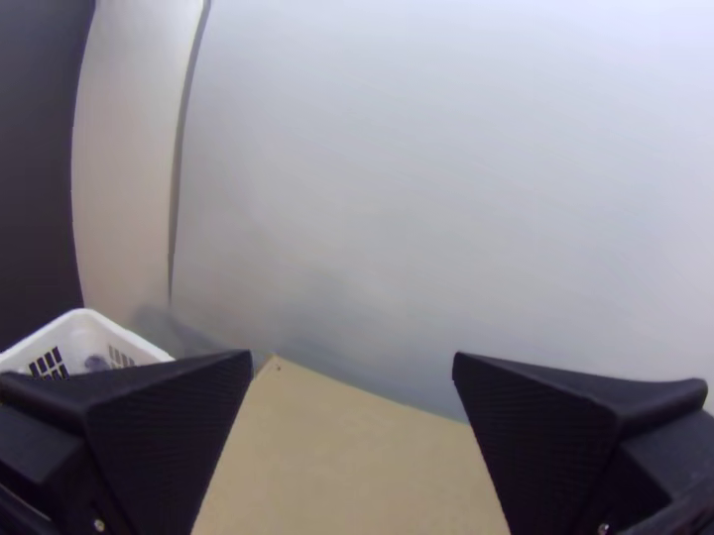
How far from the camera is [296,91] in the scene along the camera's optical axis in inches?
22.02

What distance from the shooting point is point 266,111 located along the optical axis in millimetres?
586

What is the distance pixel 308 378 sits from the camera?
548mm

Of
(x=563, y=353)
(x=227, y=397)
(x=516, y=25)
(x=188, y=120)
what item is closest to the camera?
(x=227, y=397)

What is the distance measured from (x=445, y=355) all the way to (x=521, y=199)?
32.3 centimetres

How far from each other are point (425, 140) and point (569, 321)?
419mm

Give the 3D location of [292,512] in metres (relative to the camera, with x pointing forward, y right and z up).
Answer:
(0.321, -0.075, -0.287)

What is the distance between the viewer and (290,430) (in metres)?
0.44

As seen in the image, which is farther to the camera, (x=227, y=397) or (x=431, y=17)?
(x=431, y=17)

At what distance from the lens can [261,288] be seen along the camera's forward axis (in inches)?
27.88

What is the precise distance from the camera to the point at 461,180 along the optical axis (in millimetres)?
532

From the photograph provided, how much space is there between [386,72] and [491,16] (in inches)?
8.46

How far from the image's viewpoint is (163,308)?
0.83 meters

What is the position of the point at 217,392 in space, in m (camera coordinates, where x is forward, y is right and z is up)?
(0.080, -0.036, -0.033)

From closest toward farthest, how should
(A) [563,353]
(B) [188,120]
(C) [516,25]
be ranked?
(C) [516,25] → (A) [563,353] → (B) [188,120]

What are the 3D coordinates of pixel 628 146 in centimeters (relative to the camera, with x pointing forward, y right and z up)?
(42.0, 46.4, 21.0)

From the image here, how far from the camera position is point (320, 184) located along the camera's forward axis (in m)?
0.60

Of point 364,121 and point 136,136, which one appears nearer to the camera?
point 364,121

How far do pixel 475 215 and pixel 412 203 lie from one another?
0.11 metres

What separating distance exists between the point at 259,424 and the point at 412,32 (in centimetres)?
66.0

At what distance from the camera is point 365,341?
0.67m

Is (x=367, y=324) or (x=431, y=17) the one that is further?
(x=367, y=324)

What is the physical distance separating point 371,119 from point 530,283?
1.296 ft
